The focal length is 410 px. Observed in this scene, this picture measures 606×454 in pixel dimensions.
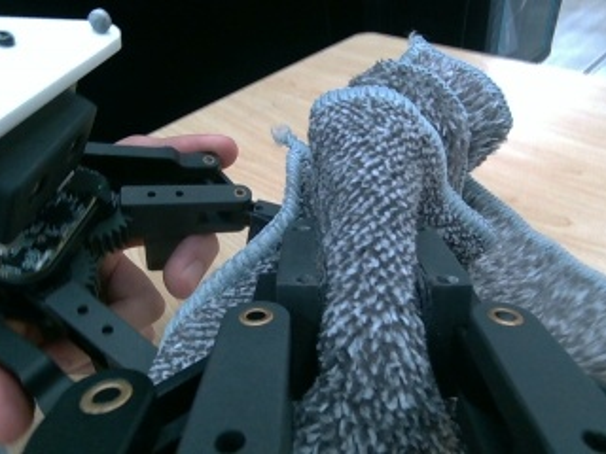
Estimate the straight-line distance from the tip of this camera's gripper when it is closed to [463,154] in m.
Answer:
0.041

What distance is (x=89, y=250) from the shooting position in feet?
0.465

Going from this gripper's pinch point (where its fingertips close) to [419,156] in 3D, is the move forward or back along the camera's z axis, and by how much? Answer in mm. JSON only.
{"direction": "back", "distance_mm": 20}

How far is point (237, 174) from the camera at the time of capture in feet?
1.314

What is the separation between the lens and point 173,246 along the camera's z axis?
0.172 meters

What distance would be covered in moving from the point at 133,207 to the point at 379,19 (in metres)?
1.440

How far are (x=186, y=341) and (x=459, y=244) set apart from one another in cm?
7.3

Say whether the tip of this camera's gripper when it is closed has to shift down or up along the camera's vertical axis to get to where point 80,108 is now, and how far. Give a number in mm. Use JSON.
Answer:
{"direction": "up", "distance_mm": 39}

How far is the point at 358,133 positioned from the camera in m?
0.092

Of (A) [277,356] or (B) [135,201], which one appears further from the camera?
(B) [135,201]

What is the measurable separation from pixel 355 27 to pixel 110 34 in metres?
1.445

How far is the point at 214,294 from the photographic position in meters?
0.089

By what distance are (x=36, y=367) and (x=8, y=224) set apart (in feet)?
0.121

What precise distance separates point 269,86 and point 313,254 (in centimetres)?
50.3

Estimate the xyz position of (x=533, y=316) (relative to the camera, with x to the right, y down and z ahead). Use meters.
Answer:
(0.040, 0.016, 0.070)

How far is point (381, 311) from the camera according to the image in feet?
0.233

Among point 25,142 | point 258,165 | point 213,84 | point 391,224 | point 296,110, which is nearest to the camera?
point 391,224

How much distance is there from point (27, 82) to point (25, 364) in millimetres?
69

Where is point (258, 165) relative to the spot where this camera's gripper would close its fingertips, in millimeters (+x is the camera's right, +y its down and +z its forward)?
(-57, -67, 296)

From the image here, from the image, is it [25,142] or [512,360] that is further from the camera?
[25,142]

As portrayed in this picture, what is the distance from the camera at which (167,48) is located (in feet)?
3.237

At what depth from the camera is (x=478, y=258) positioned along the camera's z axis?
0.388 feet

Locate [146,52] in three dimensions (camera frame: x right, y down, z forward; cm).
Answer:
(-35.6, -40.1, 95.6)

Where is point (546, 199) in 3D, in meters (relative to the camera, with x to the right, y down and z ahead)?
(0.187, -0.021, 0.306)

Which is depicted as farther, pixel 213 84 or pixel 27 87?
pixel 213 84

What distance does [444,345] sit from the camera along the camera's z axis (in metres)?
0.075

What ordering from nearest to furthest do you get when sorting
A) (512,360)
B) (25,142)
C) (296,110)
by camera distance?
1. (512,360)
2. (25,142)
3. (296,110)
